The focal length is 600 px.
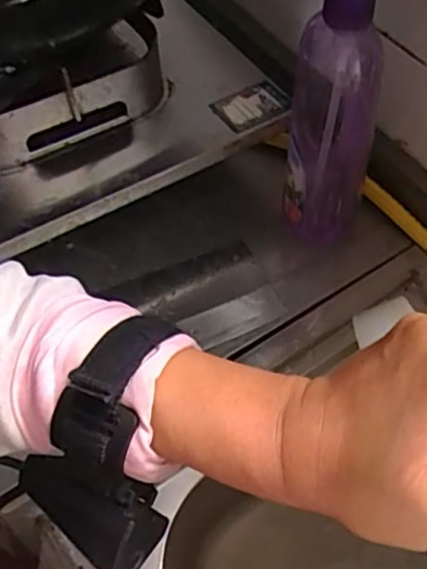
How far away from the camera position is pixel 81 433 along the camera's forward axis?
0.246m

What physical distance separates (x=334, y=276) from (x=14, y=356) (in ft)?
1.167

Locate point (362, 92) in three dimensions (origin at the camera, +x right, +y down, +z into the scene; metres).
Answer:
(0.120, -0.152, 0.474)

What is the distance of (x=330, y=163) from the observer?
0.523m

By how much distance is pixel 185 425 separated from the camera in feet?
0.788

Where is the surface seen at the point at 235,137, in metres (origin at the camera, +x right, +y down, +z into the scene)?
(0.021, -0.124, 0.521)

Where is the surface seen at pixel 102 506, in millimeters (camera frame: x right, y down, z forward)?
(-48, 98, 265)

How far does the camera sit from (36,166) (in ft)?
1.706

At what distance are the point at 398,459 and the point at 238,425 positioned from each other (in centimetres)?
6.9

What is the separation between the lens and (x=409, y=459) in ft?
0.600

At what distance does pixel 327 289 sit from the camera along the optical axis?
1.822 feet

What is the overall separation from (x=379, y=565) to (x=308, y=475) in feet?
1.401

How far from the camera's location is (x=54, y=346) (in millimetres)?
259

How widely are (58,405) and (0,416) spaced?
0.086 feet

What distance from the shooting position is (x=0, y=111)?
0.463m

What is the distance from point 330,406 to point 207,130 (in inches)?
14.57

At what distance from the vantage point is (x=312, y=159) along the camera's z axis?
49.4cm
